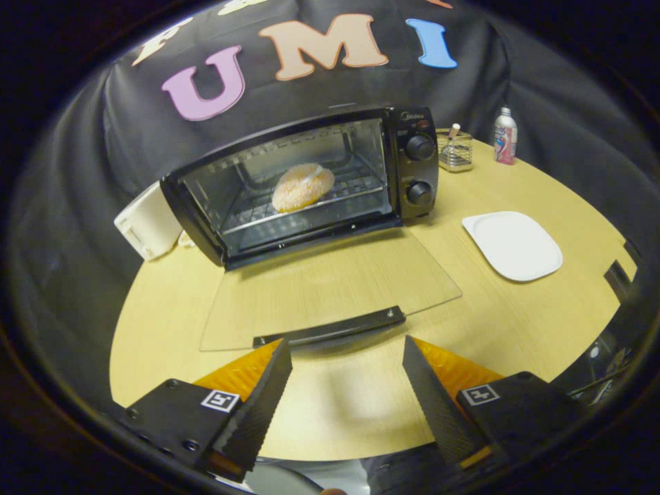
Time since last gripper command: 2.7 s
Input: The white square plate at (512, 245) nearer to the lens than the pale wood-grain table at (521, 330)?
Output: no
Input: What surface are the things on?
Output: A light wood-grain table
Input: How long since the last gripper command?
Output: The last gripper command was 2.7 s ago.
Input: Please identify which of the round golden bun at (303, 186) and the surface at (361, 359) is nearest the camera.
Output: surface at (361, 359)
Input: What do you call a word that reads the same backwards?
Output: A palindrome
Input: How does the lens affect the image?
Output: Fisheye distortion with dark, rounded edges
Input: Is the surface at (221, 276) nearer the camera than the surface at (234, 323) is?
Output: no
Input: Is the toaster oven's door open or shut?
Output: The toaster oven's door is open, folded down flat.
